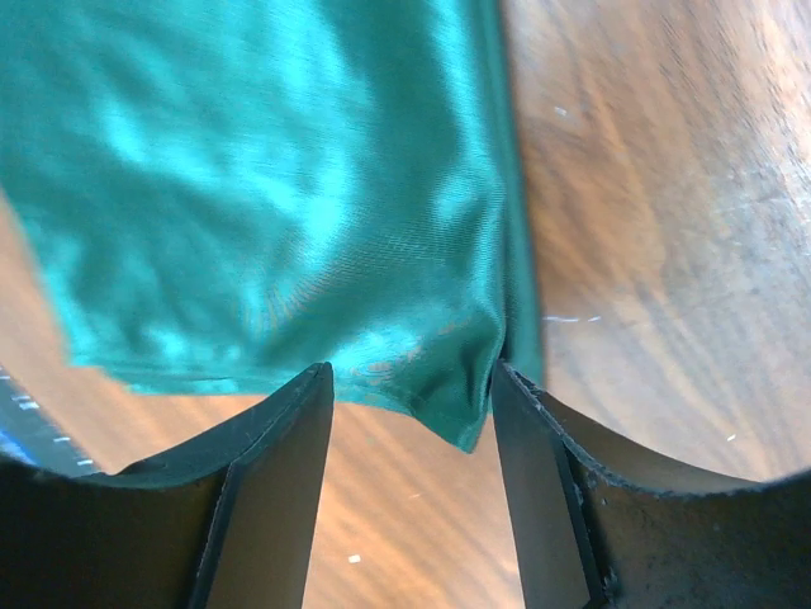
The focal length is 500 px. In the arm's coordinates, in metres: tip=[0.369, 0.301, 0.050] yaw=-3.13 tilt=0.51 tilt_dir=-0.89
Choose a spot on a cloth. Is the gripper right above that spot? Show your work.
Cloth: pixel (257, 190)
Spot straight below the gripper: (445, 316)
Offset right in the picture ≈ -0.075 m
Offset up in the picture ≈ 0.039 m
Picture right, in the arm's axes = (cos(yaw), sin(yaw)) = (cos(-3.13), sin(-3.13)) = (-1.000, -0.012)
Picture up, in the arm's axes = (-sin(yaw), cos(yaw)) = (0.012, -1.000)
Move = offset right × picture right + offset up × picture up = -0.075 × (-1.000, -0.012) + 0.039 × (0.012, -1.000) = (0.075, -0.038) m
Goal = tip + move = (0.369, 0.301) + (0.075, -0.038) = (0.444, 0.263) m
Distance to move = √(0.075² + (-0.038)²) = 0.084 m
Lined up (within 0.02 m)? 0.084 ≥ 0.02, so no
